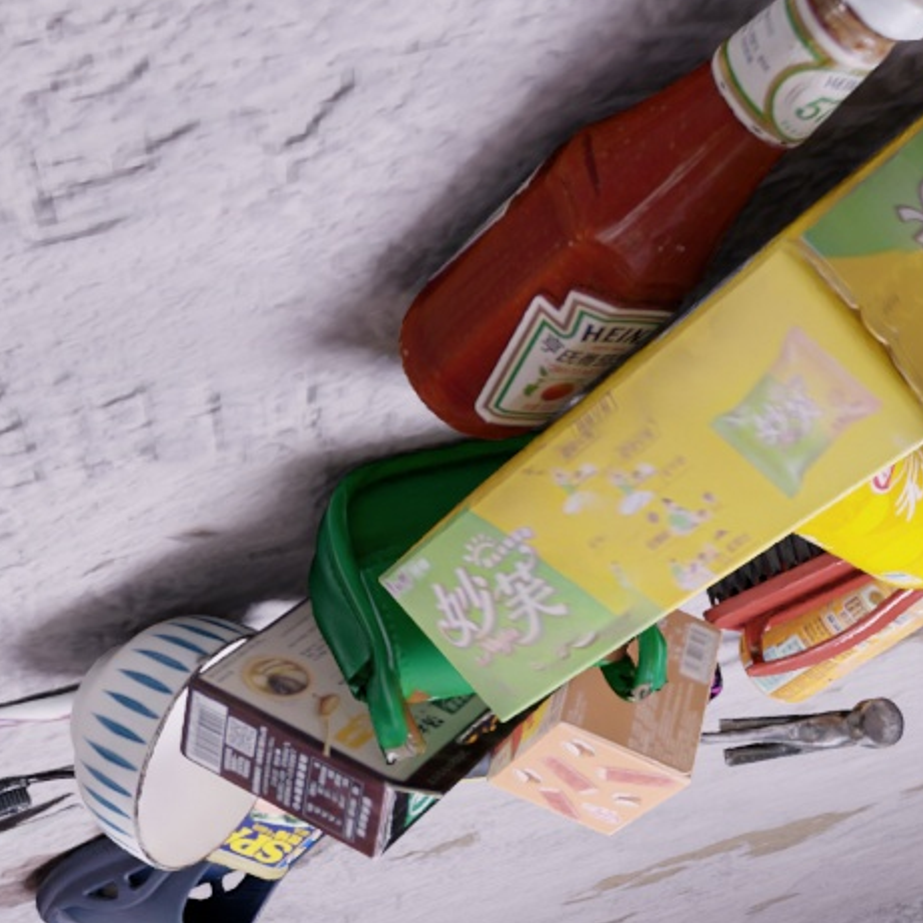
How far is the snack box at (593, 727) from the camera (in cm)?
96.5
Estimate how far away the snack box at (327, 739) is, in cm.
78.8
